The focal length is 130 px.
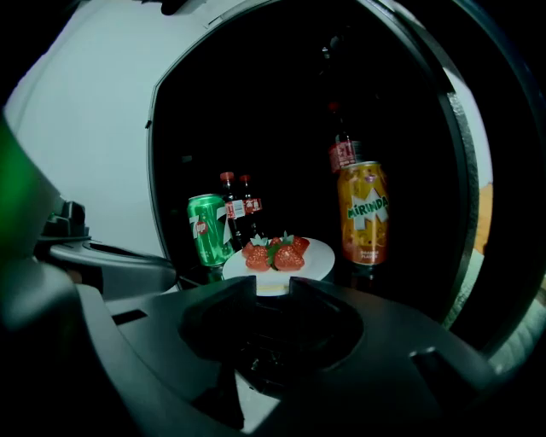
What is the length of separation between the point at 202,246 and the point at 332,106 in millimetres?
308

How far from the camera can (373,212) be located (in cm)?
10.8

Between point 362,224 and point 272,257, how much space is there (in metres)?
0.101

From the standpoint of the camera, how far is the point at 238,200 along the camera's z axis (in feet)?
0.799

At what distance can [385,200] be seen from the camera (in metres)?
0.103

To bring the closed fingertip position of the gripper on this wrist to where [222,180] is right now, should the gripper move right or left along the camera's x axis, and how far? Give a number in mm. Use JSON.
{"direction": "left", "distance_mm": 96}

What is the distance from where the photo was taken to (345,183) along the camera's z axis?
0.411 feet

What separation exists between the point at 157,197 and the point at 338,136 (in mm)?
292

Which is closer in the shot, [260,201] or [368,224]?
[368,224]

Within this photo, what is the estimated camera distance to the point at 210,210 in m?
0.179

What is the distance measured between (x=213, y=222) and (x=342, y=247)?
180mm

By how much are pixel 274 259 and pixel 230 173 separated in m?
0.190

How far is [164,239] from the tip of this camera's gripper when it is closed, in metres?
0.170

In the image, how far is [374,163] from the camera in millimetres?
104

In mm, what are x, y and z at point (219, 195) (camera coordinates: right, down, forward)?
(-88, -33, 200)

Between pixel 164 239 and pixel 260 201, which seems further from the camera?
pixel 260 201

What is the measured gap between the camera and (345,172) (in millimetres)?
125

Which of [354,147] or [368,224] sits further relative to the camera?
[354,147]

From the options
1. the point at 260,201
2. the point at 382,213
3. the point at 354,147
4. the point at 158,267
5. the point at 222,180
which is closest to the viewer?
the point at 158,267

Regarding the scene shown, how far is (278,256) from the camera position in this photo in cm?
14.1

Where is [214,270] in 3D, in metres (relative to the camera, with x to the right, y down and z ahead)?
(-0.091, 0.084, 0.180)

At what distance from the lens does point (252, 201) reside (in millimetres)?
288

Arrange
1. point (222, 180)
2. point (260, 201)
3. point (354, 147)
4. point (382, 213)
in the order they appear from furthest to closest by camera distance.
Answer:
point (260, 201) → point (222, 180) → point (354, 147) → point (382, 213)

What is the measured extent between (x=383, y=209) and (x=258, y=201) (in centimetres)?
24.2

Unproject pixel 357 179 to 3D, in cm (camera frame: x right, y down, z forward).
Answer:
(8.3, -3.7, 11.3)

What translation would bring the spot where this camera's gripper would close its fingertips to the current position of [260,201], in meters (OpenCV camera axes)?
(-0.024, -0.087, 0.195)

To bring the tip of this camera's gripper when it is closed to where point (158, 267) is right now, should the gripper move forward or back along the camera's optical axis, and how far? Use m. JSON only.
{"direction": "back", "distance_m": 0.031}
